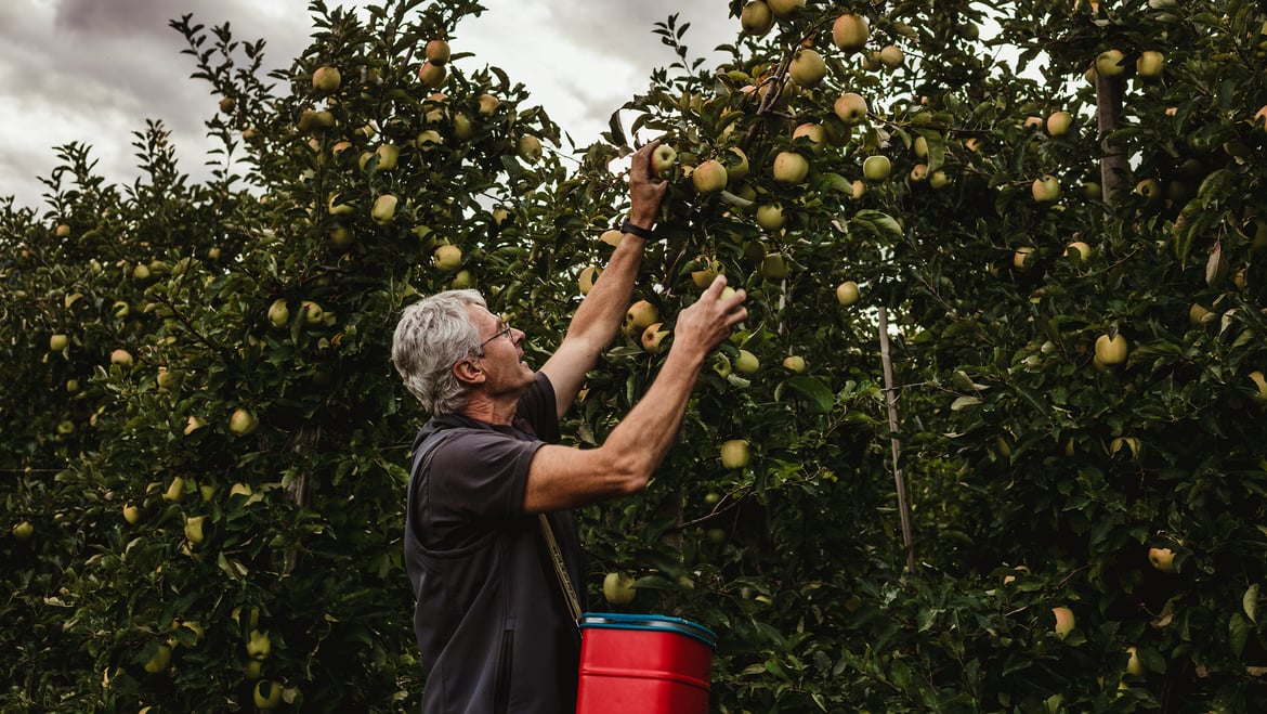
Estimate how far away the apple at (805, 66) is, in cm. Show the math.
Endpoints: (788, 69), (827, 69)
Real size ≈ 8.7 cm
Size in the image = 827 - 788 = 39 px
Focal length ≈ 1060 px
Depth = focal length * real size / size in the image = 1060 * 8.7 / 39 = 236.5 cm
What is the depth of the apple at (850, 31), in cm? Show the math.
Endpoints: (850, 13), (850, 52)
Real size ≈ 9.0 cm
Size in the image = 52 - 13 = 39 px
Depth = focal length * real size / size in the image = 1060 * 9.0 / 39 = 244.6 cm
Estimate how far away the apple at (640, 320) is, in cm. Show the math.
Endpoints: (640, 300), (640, 334)
Real size ≈ 8.1 cm
Size in the image = 334 - 300 = 34 px
Depth = focal length * real size / size in the image = 1060 * 8.1 / 34 = 252.5 cm
